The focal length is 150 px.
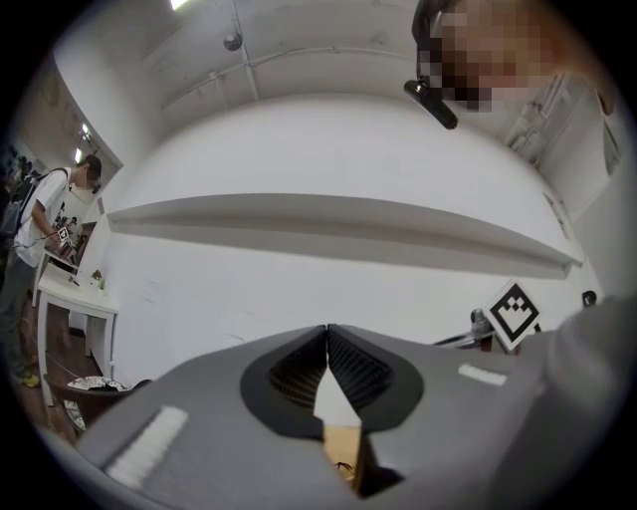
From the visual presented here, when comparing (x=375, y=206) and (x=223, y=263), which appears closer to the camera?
(x=375, y=206)

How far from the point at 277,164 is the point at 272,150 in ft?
0.454

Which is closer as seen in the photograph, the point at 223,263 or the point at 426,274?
the point at 426,274

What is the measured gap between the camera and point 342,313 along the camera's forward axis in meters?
0.474

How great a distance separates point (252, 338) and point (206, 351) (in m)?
0.211

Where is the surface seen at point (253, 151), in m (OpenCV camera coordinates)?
(-0.333, -0.503, 0.617)

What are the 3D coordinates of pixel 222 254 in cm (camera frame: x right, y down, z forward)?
(-42.7, 0.2, 58.1)

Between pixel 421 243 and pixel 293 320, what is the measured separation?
0.576 m

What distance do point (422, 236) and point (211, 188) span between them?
0.917 metres

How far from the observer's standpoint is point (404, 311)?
0.461 metres

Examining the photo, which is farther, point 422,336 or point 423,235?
point 423,235

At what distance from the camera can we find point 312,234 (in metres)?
0.592

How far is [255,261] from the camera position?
1.839ft

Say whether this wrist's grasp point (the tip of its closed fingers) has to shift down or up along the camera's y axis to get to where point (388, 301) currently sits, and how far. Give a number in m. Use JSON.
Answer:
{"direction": "down", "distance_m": 0.110}

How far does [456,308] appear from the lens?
44.3cm

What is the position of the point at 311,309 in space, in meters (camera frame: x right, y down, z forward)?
(-0.033, 0.186, 0.484)

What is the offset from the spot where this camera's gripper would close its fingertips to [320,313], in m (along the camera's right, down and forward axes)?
(-0.008, 0.144, 0.367)

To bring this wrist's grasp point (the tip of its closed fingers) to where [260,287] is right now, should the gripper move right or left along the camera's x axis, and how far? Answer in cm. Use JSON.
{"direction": "left", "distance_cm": 23.0}

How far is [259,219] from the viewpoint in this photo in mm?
635

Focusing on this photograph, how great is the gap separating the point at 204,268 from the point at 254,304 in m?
0.303

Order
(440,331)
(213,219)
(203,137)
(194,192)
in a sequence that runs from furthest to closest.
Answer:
(203,137) > (213,219) > (194,192) > (440,331)

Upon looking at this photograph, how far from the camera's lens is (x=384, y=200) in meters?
0.442

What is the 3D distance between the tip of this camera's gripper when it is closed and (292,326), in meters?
0.413

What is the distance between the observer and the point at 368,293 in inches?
19.42

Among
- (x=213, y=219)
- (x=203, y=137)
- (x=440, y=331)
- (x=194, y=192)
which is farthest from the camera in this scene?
(x=203, y=137)

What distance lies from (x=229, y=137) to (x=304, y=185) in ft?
2.615

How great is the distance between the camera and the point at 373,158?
54.0 centimetres
